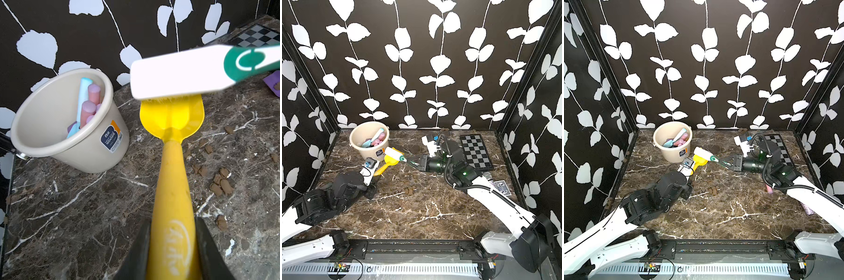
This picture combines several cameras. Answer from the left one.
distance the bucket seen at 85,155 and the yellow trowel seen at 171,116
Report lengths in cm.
24.0cm.

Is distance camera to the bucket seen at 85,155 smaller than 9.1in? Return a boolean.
False

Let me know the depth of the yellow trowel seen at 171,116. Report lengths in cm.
16.6cm.

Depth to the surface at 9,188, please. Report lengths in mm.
553mm.

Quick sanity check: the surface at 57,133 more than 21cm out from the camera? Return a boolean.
True

